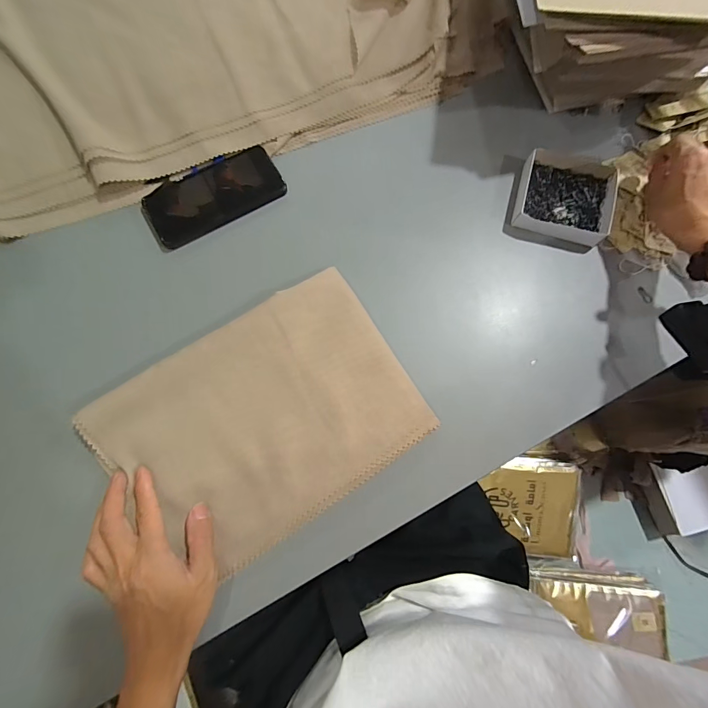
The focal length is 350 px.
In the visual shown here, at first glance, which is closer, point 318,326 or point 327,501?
point 327,501

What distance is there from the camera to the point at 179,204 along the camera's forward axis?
0.426 meters

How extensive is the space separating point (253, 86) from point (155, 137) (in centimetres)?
13.6

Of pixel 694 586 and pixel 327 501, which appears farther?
pixel 694 586

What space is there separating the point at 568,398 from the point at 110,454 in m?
0.492

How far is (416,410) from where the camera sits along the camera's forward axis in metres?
0.365

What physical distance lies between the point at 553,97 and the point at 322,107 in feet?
1.002

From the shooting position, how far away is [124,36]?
1.399ft

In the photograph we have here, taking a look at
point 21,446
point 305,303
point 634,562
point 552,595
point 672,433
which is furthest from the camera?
point 634,562

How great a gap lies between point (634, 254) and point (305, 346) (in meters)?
0.414

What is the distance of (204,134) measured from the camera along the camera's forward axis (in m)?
0.439

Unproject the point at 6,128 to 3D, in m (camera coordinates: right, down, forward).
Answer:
(-0.405, -0.262, 0.408)

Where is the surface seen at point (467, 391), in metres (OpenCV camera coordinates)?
(0.132, 0.043, 0.408)

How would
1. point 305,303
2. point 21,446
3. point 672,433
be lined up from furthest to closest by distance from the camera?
point 672,433, point 21,446, point 305,303

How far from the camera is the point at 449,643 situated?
28.5 centimetres

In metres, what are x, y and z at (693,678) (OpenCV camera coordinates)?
(0.181, 0.173, 0.187)

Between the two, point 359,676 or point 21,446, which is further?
point 21,446

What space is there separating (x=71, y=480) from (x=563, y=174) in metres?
0.844

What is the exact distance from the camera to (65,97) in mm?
403

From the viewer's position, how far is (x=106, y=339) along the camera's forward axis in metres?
0.528

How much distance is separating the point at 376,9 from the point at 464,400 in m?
0.508

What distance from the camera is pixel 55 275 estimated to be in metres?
0.473

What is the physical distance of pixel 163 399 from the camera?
0.356m
